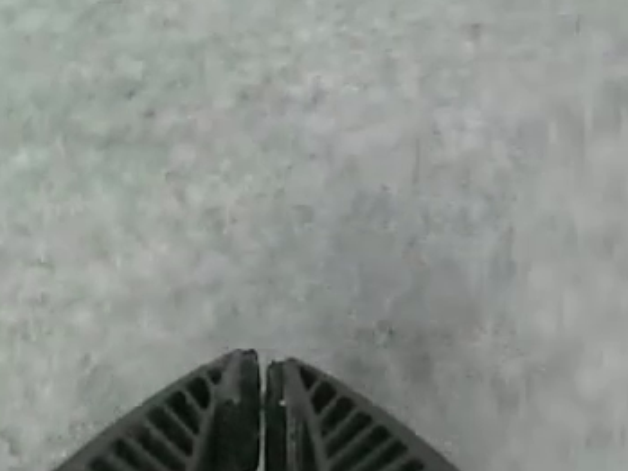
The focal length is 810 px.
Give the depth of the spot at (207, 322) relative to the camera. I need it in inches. 10.4 inches
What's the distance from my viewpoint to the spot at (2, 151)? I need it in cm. 29.1 centimetres
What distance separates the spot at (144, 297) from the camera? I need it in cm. 26.6 centimetres
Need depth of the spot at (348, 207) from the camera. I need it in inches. 11.5 inches
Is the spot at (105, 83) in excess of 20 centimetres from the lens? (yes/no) yes
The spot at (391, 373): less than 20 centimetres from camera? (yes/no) no
